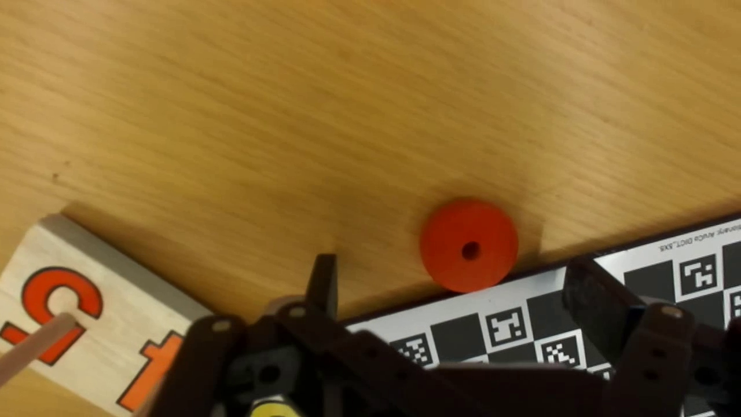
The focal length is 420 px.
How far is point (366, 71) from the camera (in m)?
0.144
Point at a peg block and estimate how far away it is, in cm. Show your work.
Position in the image: (118, 315)
Edge pixels: (51, 380), (129, 257)
Apparent size = sqrt((129 - 51)^2 + (380 - 257)^2) = 146 px
True size ≈ 5.5 cm
Depth = focal length * true size / apparent size = 420 * 5.5 / 146 = 15.8 cm
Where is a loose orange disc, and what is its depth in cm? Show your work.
Position in the image: (457, 231)
Edge pixels: (419, 244), (518, 244)
Apparent size = 518 - 419 = 99 px
True size ≈ 3.7 cm
Depth = focal length * true size / apparent size = 420 * 3.7 / 99 = 15.7 cm
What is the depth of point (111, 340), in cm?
15.2
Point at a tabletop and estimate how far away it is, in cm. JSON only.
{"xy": [231, 115], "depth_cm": 14.5}
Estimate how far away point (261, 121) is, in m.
0.146
